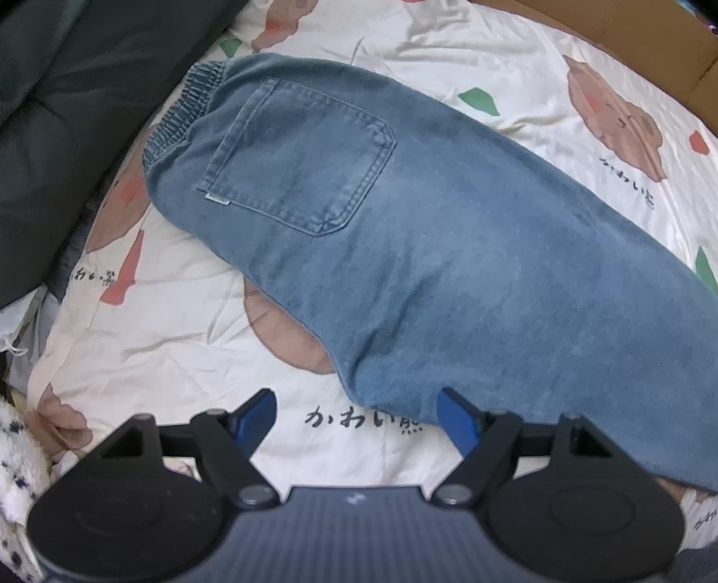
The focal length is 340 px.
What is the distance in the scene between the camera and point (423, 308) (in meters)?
0.255

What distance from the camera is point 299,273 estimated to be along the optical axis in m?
0.258

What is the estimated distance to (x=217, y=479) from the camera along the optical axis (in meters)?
0.060

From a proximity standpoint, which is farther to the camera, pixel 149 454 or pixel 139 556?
pixel 149 454

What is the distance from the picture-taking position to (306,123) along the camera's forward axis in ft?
0.934

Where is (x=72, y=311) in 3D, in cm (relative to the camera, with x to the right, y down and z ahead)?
(-33.0, 1.5, 28.0)

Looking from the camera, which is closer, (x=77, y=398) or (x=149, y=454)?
(x=149, y=454)

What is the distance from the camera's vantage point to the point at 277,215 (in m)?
0.271

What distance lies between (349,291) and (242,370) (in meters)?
0.112

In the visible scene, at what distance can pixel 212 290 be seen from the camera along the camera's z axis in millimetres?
282

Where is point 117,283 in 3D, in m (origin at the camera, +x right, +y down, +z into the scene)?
(-0.258, -0.013, 0.291)

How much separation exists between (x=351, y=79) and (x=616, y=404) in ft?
1.290

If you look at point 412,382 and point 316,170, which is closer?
point 412,382

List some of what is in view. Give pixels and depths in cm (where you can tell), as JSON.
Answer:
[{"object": "printed cream bed sheet", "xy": [186, 323], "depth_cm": 27.6}, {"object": "spotted white fabric", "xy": [12, 472]}]

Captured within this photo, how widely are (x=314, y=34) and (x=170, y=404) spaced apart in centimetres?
45.6

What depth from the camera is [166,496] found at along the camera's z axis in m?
0.049

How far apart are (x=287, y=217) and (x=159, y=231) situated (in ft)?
0.507

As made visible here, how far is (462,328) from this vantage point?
251 mm
